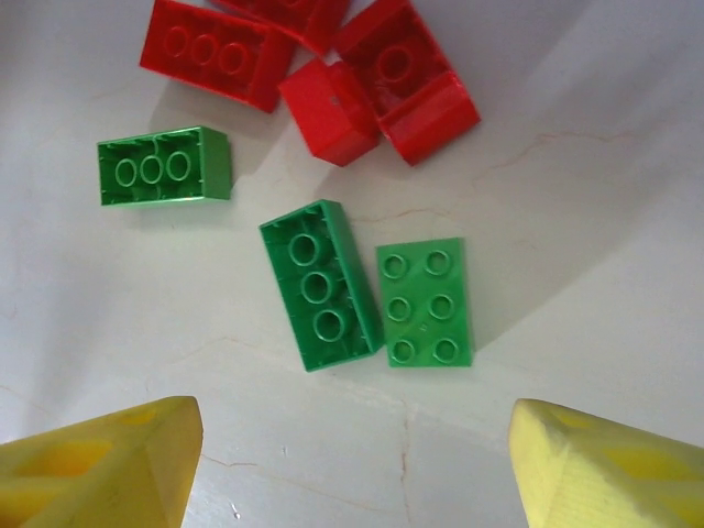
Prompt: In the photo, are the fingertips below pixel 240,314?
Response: Yes.

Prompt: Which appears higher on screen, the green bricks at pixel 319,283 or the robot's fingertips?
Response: In the picture, the green bricks at pixel 319,283 appears higher than the robot's fingertips.

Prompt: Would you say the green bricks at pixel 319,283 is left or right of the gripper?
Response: I'd say left.

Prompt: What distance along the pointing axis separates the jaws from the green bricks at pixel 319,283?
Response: 86 mm or so.

